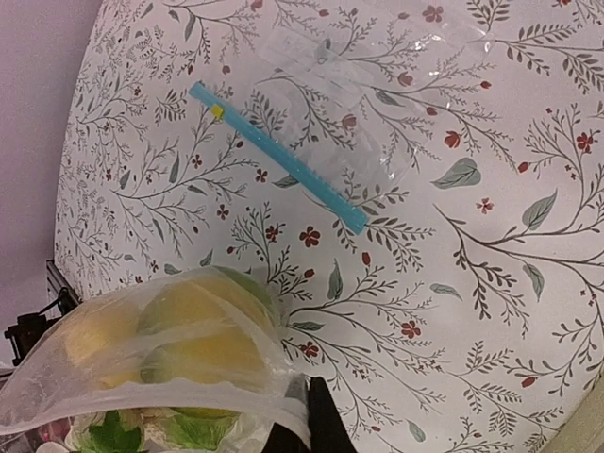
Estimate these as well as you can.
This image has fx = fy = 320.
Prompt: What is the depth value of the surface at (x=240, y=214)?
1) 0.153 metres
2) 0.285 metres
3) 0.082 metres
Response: 2) 0.285 metres

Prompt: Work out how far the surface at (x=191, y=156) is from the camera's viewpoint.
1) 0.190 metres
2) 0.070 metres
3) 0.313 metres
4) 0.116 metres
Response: 3) 0.313 metres

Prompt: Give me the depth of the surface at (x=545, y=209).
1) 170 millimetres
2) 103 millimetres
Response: 1) 170 millimetres

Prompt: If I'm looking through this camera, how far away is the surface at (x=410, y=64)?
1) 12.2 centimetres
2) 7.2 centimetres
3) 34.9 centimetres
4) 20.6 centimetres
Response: 4) 20.6 centimetres

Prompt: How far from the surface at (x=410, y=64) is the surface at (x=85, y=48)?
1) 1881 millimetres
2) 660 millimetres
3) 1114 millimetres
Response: 2) 660 millimetres

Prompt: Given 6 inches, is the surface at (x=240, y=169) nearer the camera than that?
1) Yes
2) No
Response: 2) No

